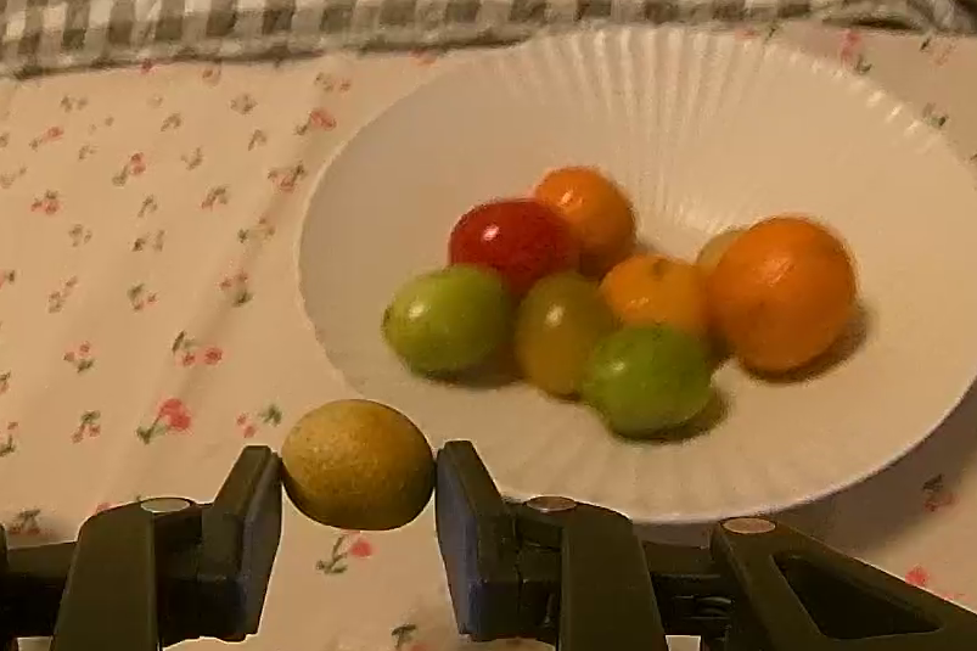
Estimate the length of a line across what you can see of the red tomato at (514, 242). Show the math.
True size ≈ 3.4 cm
Endpoints: (461, 217), (570, 269)
Size in pixels = √((570 − 461)² + (269 − 217)²) = 121 px
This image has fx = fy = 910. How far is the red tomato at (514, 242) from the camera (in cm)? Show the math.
Distance = focal length × true size / size in pixels = 910 × 3.4 / 121 = 25.6 cm
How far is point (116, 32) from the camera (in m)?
0.468
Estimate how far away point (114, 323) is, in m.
0.322
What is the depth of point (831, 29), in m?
0.342
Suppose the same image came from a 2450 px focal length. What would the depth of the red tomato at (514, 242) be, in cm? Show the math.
Distance = focal length × true size / size in pixels = 2450 × 3.4 / 121 = 68.8 cm
